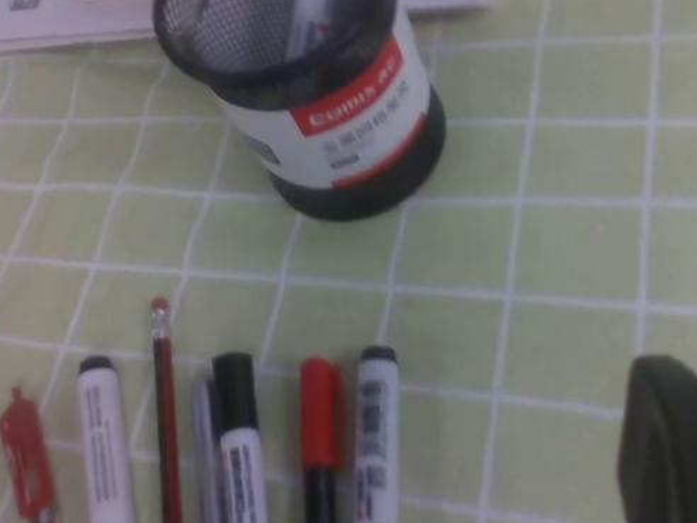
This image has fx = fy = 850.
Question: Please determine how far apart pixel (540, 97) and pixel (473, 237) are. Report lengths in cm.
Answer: ~7.2 centimetres.

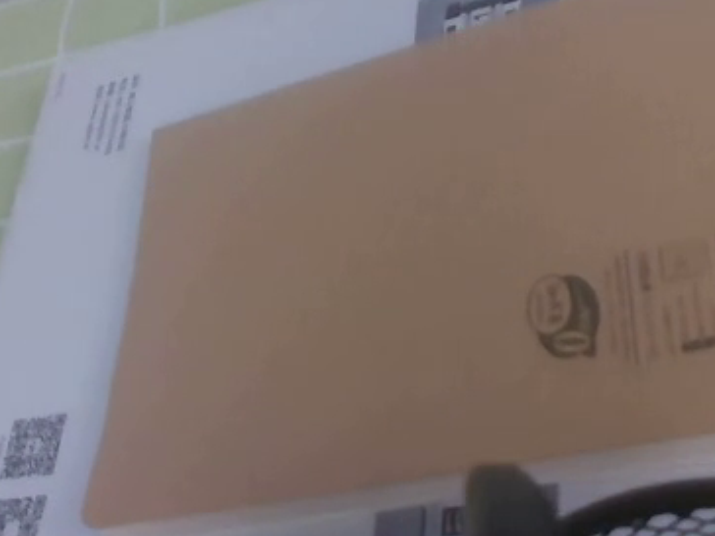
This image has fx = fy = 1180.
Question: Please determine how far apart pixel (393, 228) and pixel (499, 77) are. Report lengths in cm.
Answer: ~5.4 centimetres.

